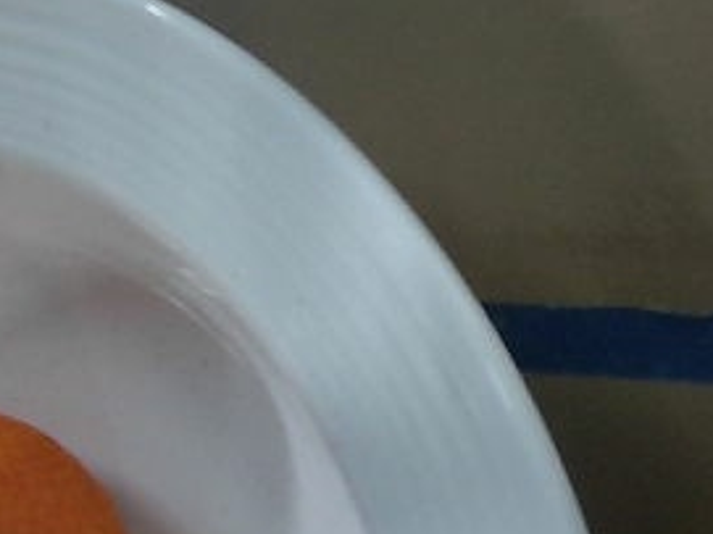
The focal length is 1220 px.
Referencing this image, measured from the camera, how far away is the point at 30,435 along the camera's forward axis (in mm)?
200

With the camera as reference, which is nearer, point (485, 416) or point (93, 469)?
point (485, 416)

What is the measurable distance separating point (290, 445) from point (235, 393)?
1.2cm

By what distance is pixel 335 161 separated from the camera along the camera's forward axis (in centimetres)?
15.0

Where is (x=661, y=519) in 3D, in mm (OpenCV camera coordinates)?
(41, 34, 167)

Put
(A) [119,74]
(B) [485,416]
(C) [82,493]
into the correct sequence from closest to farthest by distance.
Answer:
1. (B) [485,416]
2. (A) [119,74]
3. (C) [82,493]

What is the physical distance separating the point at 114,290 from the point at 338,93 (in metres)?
0.047

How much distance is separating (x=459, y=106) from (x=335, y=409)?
0.158ft

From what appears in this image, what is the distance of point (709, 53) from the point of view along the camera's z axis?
0.516ft

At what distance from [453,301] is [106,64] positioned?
6.1 cm

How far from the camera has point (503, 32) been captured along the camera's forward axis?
0.171m

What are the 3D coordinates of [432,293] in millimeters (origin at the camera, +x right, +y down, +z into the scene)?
(9, 3, 146)

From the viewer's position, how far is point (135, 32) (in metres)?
0.163

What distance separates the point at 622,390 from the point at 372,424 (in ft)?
0.120

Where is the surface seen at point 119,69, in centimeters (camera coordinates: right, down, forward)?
(-3.3, -2.7, 16.6)

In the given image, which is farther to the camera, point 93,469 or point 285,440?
point 93,469

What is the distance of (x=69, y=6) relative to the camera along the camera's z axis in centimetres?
16.8

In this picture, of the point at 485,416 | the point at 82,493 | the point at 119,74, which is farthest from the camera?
the point at 82,493

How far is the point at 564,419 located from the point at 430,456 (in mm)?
30

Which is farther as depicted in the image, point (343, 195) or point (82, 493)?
point (82, 493)

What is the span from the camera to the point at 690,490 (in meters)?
0.165

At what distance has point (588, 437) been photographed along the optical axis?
6.73 inches

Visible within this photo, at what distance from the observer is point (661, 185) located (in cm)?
16.2
